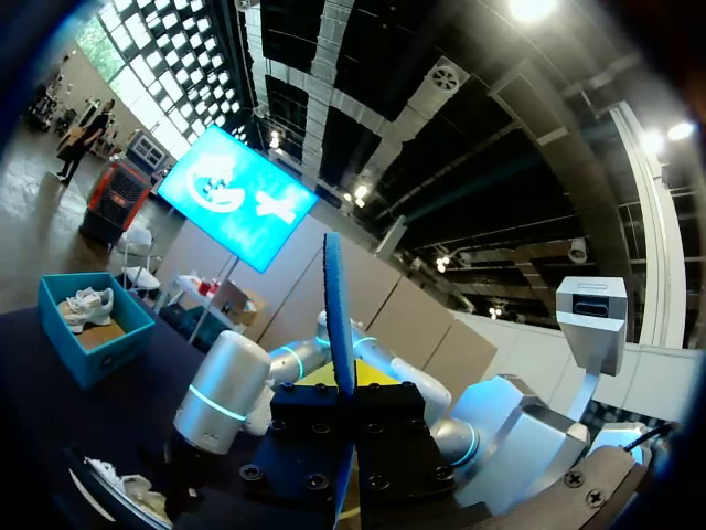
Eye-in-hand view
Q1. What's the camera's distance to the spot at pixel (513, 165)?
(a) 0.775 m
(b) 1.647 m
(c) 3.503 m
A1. c

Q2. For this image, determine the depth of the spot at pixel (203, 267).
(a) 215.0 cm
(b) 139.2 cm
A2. a

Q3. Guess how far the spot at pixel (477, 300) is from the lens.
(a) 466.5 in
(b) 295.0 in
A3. b

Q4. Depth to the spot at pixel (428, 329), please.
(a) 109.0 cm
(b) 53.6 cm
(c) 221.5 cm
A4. c

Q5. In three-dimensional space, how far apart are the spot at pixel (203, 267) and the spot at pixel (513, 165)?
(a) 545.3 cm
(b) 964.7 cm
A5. a

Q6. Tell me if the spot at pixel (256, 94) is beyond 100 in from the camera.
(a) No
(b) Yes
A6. b

